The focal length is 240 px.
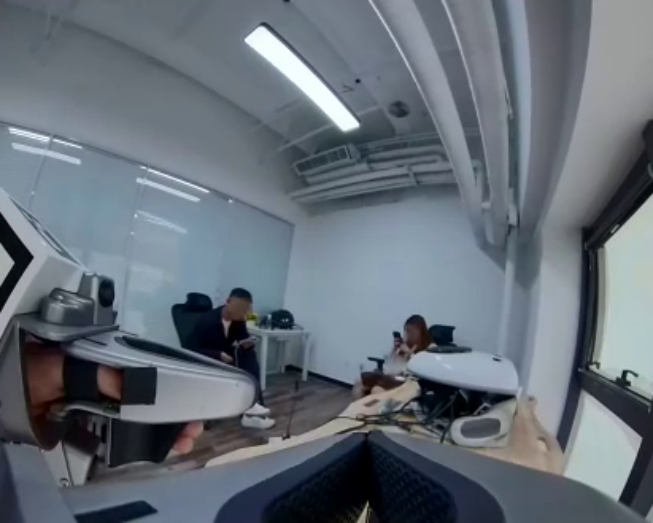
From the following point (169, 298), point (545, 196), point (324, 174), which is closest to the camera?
point (545, 196)

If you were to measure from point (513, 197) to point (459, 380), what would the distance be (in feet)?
6.940

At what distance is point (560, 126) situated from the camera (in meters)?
0.725

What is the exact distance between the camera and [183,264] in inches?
106.74

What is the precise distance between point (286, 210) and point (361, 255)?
136.7cm

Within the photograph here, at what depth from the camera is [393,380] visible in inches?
65.27

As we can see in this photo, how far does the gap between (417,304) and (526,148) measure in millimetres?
1935

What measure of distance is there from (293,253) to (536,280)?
3306 millimetres

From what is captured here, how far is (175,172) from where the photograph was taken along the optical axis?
101.62 inches

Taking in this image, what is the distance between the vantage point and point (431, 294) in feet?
8.210

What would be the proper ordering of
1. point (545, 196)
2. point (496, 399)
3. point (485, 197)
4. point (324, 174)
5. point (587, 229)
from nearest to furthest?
point (496, 399)
point (587, 229)
point (545, 196)
point (485, 197)
point (324, 174)

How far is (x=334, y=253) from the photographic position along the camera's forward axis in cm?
345.7

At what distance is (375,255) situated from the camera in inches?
120.48

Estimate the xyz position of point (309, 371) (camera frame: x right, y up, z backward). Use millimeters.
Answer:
(-295, -1569, -3284)

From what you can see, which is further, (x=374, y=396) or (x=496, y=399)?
(x=374, y=396)

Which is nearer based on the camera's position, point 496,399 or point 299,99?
point 496,399

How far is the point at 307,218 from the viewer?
395.6cm

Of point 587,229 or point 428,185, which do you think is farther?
point 428,185

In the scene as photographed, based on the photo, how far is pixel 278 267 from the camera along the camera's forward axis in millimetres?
3709

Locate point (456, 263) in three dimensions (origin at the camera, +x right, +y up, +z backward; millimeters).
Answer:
(1416, 25, -2418)

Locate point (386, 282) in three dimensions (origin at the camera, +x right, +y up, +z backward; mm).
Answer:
(730, -241, -2874)

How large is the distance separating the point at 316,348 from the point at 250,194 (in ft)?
7.509

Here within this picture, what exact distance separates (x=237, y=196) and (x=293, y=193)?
799mm
